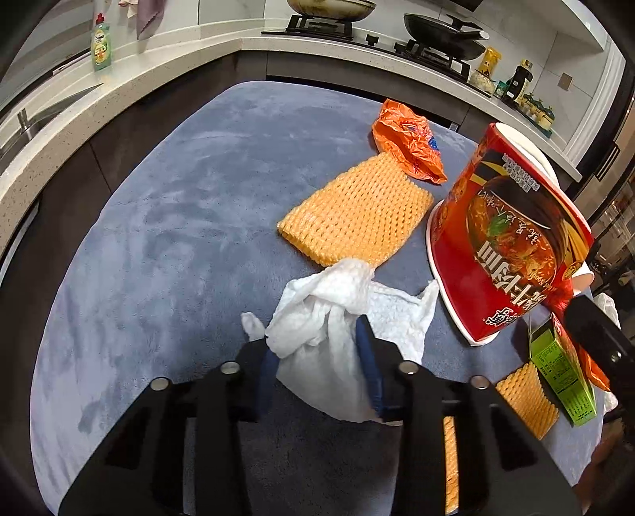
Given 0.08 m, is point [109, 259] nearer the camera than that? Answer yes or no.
no
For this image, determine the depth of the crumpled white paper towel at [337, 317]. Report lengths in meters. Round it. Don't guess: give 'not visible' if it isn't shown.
0.11
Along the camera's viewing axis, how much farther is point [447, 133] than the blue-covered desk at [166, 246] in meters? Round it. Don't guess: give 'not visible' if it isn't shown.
0.20
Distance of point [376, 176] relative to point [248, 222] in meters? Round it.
0.11
